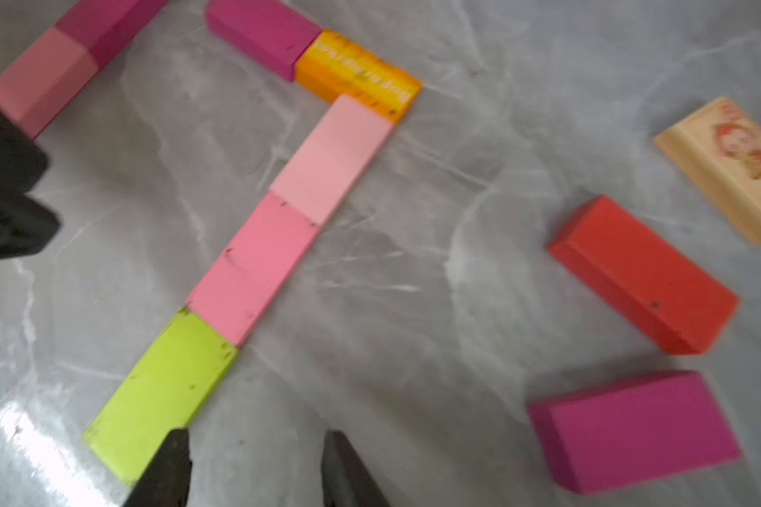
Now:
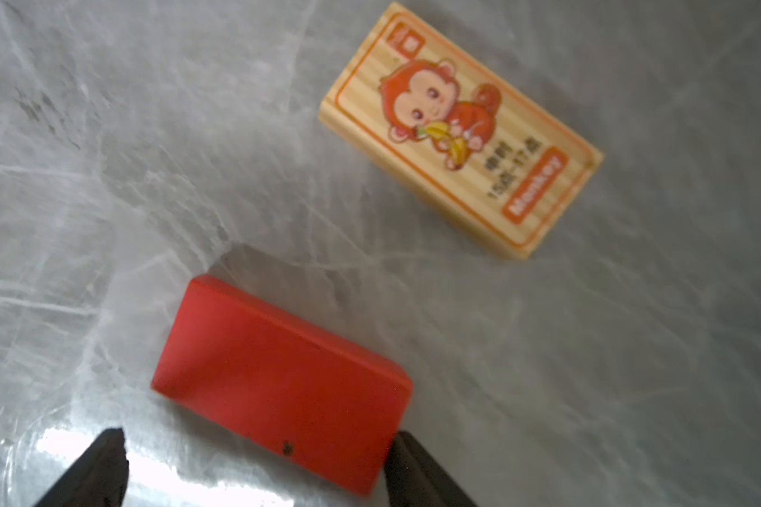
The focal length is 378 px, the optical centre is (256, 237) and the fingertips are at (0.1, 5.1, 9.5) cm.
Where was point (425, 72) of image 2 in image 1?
[740, 130]
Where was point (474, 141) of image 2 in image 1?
out of view
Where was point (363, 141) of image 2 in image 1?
[694, 151]
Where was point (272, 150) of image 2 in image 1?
[618, 144]
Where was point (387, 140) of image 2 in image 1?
[714, 152]
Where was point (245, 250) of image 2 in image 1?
[592, 187]
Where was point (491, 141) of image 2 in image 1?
out of view
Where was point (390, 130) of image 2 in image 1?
[716, 148]
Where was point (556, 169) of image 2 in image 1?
out of view
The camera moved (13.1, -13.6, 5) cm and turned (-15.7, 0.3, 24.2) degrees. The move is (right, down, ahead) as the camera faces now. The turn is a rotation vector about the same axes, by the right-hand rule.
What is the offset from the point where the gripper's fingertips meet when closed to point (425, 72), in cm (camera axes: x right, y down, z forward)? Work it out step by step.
Match in image 1: (740, 130)
Lens distortion: small
Corrected for the turn = (740, 130) rotated by (15.7, -0.3, -24.2) degrees = (712, -236)
Disparity in y = -236 − 72 = -308 px
Pixels from centre = -236 − 237 = -473 px
Depth = (focal length × move down − pixels from centre × move ahead) / disparity = (378 × (-13.6) − (-473) × 5) / (-308) = (-5140.8 − (-2365)) / (-308) = -2775.8 / (-308) = 9.0 cm
Right of the camera ≈ 4.1 cm
Down from the camera ≈ -3.7 cm
From the fingertips = (right, down, depth) − fingertips = (4.1, -3.7, 9.0) − (0.1, 5.1, 9.5) = (4.0, -8.8, -0.5) cm
Would closing now pinch that exact spot? no
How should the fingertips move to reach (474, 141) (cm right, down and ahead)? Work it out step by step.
Match in image 1: out of view, so can't triangulate
Depth by eye ≈ 9.0 cm
Right of the camera ≈ 5.2 cm
Down from the camera ≈ -2.1 cm
From the fingertips = (right, down, depth) − fingertips = (5.2, -2.1, 9.0) − (0.1, 5.1, 9.5) = (5.1, -7.2, -0.5) cm
Would closing now pinch that exact spot? no
